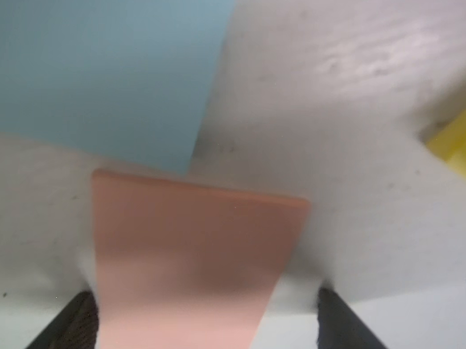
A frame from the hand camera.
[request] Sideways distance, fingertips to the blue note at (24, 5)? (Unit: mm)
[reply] Left 28 mm.
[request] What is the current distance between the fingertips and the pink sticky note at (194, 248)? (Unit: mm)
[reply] 35 mm.
